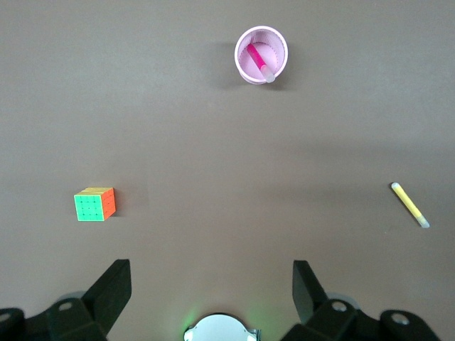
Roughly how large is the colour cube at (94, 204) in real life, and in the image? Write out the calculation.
Actual size ≈ 7.4 cm
Endpoints: (94, 187), (94, 220)
Size in the image = 220 - 187 = 33 px
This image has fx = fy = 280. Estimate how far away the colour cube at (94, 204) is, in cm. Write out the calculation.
Depth = focal length × actual size / size in the image = 280 × 7.4 / 33 = 62.8 cm
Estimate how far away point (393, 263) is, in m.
0.646
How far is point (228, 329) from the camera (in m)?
0.697
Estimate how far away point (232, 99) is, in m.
0.576
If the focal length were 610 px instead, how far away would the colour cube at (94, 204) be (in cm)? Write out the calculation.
Depth = focal length × actual size / size in the image = 610 × 7.4 / 33 = 136.8 cm
